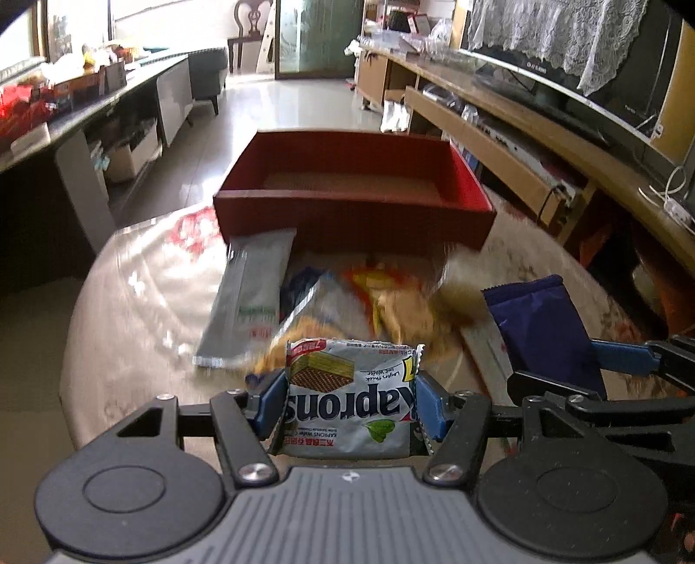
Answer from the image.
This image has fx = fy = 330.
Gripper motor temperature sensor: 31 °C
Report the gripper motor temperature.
31 °C
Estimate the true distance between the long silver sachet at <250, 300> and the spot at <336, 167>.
263 millimeters
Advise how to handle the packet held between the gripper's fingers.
Grip gently to avoid crushing it.
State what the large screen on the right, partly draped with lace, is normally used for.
It is normally used for watching programmes or videos.
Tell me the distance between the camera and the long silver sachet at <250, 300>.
261 millimeters
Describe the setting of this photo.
It is an indoor room with a cloth-covered table in front and long counters along both sides.
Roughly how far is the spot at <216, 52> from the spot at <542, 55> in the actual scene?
1462 millimeters
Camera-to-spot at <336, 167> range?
431 millimeters
